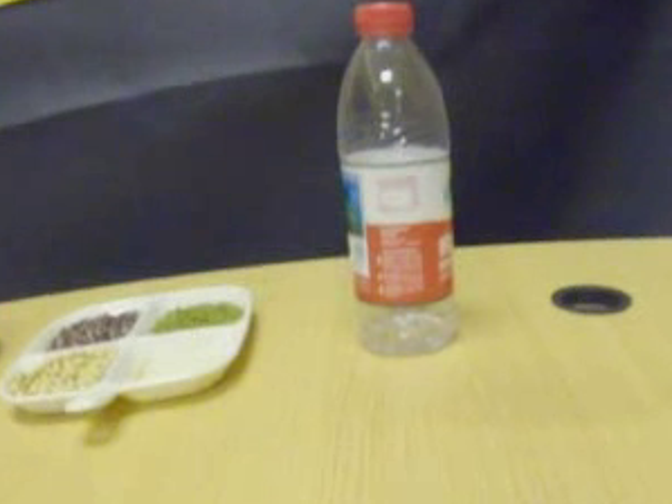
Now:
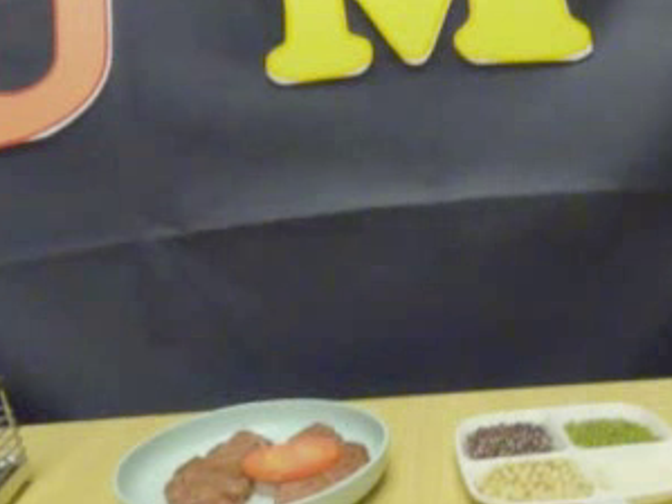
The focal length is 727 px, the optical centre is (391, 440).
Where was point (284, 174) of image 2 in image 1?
out of view
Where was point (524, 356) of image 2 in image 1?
[219, 244]
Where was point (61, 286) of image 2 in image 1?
out of view
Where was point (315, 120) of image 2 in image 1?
[20, 36]
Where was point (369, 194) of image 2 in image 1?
[57, 99]
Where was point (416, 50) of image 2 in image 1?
out of view
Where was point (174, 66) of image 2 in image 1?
out of view
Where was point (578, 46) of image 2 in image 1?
out of view
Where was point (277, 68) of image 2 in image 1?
out of view
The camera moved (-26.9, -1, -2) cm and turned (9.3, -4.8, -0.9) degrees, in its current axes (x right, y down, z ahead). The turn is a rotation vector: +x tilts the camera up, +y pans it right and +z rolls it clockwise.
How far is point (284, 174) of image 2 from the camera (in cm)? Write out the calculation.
In image 1: out of view, so can't triangulate
Depth by eye: about 72.5 cm
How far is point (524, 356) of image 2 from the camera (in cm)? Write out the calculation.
In image 1: (219, 244)
Lens distortion: too large to triangulate
Depth by eye: about 80.1 cm
